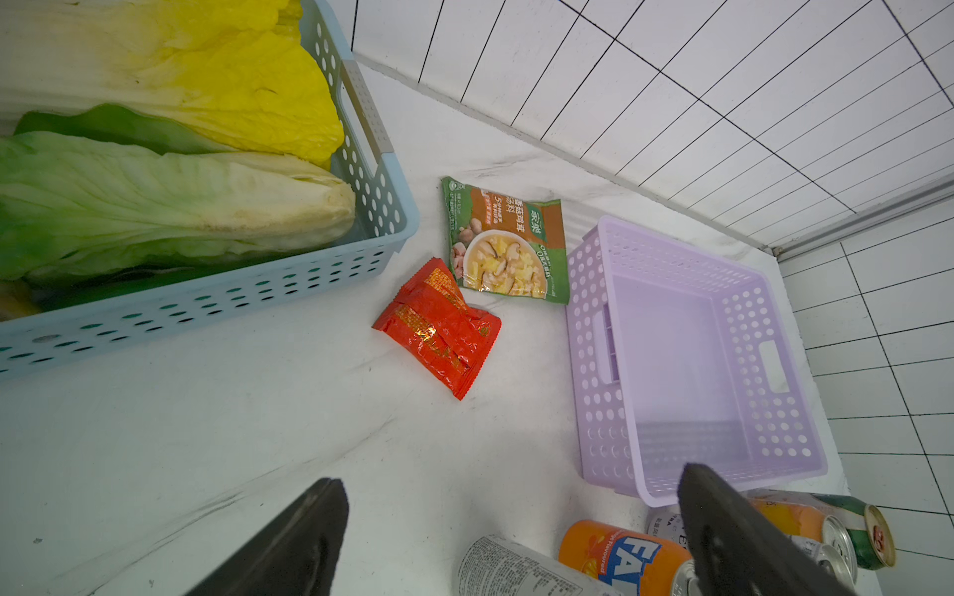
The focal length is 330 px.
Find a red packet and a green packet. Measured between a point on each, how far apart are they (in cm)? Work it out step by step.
Red packet: pixel (438, 326), depth ≈ 29.0 cm
Green packet: pixel (506, 243), depth ≈ 36.6 cm
Offset across the image ≈ 10.0 cm
Depth offset = 36.6 - 29.0 = 7.6 cm
Straight-line distance = √(offset across the image² + depth offset²) = √(10.0² + 7.6²) = 12.6 cm
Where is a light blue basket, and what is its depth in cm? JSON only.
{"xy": [207, 305], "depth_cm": 20.4}
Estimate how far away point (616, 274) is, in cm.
45.3
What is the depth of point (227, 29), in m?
0.206
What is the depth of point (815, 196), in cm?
60.3
